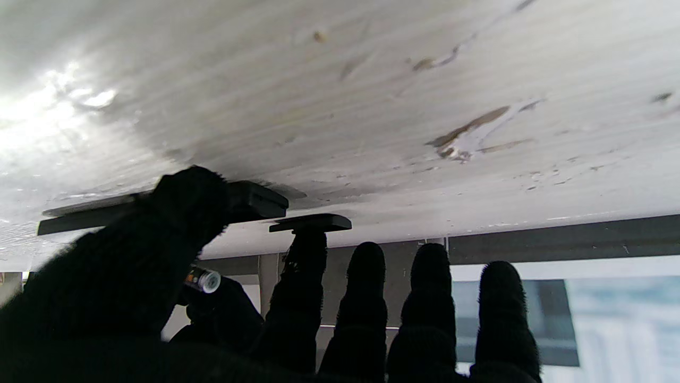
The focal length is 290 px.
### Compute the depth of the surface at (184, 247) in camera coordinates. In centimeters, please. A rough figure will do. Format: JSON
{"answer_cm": 7}

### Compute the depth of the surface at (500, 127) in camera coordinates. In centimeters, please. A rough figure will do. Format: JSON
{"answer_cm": 9}

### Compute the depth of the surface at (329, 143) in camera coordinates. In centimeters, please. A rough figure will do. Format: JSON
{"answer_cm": 9}

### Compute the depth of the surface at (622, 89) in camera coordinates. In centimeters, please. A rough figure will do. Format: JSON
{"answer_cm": 7}

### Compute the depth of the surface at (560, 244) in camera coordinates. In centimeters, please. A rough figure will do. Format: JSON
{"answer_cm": 46}

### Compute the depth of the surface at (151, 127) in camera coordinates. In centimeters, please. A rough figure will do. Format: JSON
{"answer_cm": 8}

